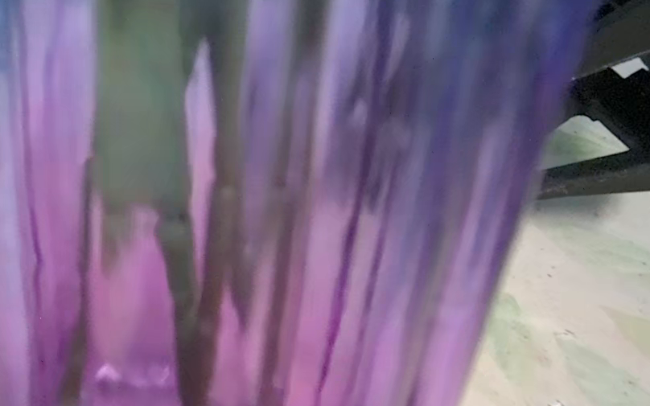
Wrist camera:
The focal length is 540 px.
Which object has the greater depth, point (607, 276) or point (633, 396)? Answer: point (607, 276)
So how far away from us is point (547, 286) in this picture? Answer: approx. 9.4 inches
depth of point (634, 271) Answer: approx. 10.2 inches
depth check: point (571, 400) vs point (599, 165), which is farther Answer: point (599, 165)
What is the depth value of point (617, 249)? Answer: approx. 10.5 inches
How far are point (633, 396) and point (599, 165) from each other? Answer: approx. 3.1 inches
